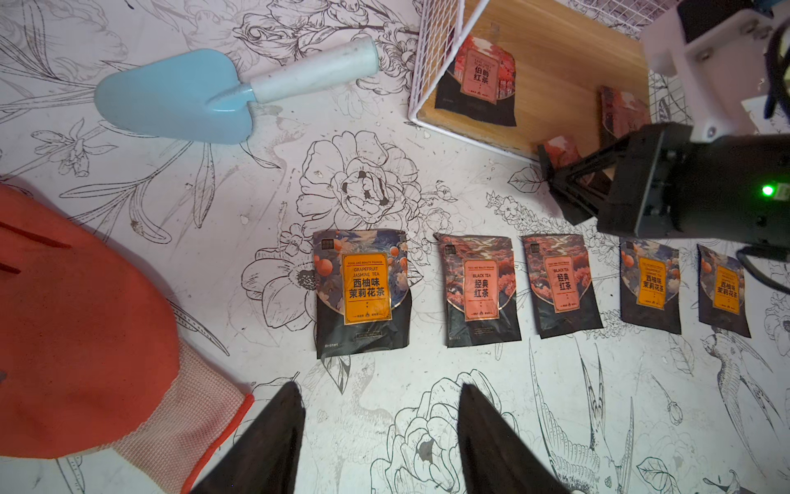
What three-part shift, in the hand's frame, reaches the blue plastic trowel located at (179, 96) in cm? A rough figure will do. Use signs: + is right and up and forward. (-15, 9, 16)
How far must the end effector move forward until its tips are level with the orange rubber glove located at (77, 325) in cm? A rough figure will do. 6
Figure out whether the orange rubber glove located at (77, 325) lies left or right of the hand. left
